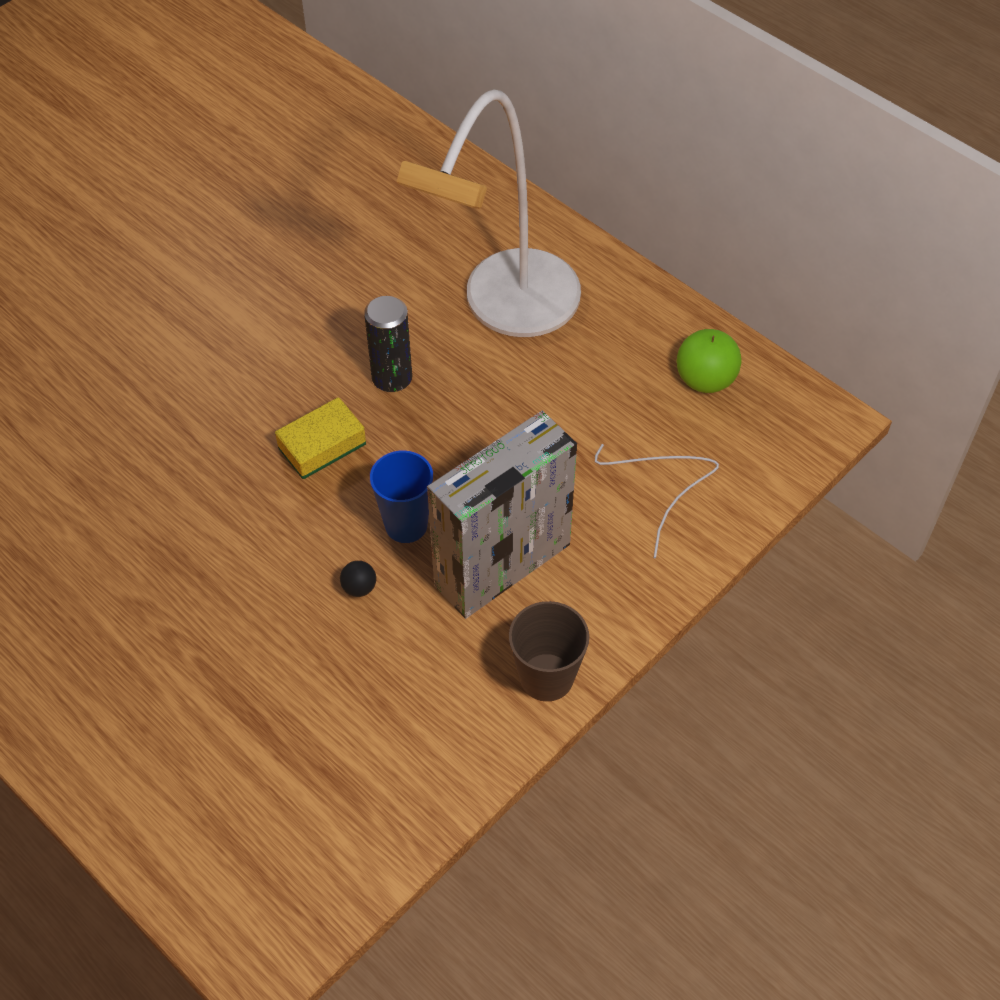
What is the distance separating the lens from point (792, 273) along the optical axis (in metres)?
2.350

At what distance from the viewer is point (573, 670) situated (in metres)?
1.598

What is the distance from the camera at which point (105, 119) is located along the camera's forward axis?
2205mm

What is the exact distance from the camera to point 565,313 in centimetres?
196.4

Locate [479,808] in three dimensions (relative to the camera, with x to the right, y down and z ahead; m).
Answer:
(-0.022, 0.332, 1.589)

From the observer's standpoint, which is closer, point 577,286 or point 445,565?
point 445,565

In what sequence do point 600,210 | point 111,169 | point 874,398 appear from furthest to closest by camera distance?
point 600,210
point 874,398
point 111,169

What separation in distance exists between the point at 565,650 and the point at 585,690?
5.0 cm

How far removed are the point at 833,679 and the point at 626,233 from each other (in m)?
0.849

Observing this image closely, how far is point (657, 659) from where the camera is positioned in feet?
5.621

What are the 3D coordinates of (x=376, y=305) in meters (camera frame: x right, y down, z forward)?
(-0.152, -0.239, 1.817)

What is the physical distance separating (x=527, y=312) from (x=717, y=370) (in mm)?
275

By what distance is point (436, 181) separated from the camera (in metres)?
1.543

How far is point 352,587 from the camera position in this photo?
67.26 inches

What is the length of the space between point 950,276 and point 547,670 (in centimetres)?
94.3

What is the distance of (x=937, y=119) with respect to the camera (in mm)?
3235

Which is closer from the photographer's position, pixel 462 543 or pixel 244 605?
pixel 462 543
